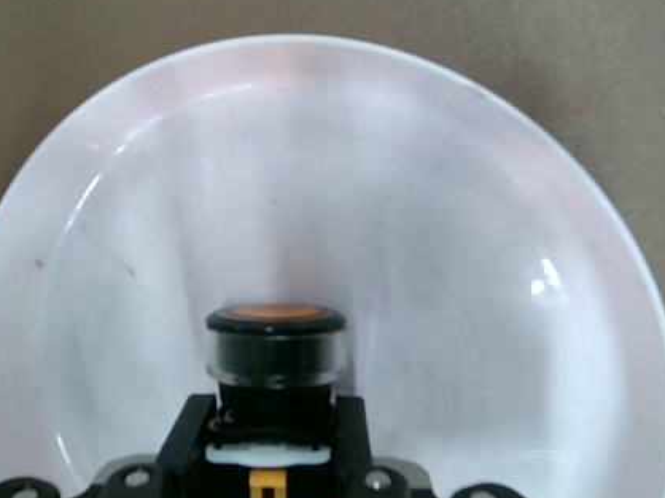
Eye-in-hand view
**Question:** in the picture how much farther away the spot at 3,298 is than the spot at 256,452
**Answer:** Subtracting the depth of the spot at 256,452 from that of the spot at 3,298 gives 1.4 inches.

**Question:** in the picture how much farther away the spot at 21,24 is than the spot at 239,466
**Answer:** Subtracting the depth of the spot at 239,466 from that of the spot at 21,24 gives 1.4 inches.

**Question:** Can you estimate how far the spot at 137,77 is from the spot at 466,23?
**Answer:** The actual distance between the spot at 466,23 and the spot at 137,77 is close to 3.3 inches.

